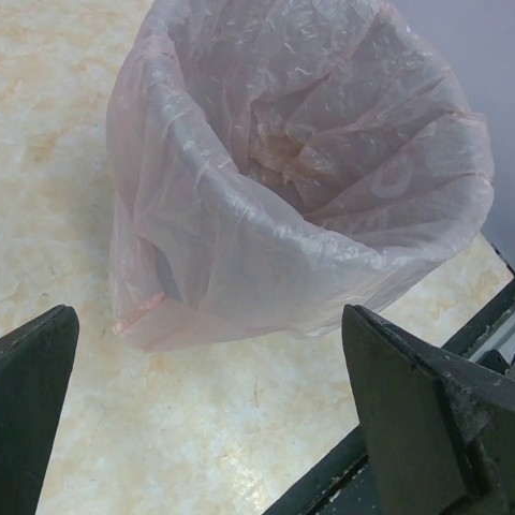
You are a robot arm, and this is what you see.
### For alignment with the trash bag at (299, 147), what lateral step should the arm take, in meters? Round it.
right 0.09 m

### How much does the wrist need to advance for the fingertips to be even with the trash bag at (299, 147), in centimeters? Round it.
29 cm

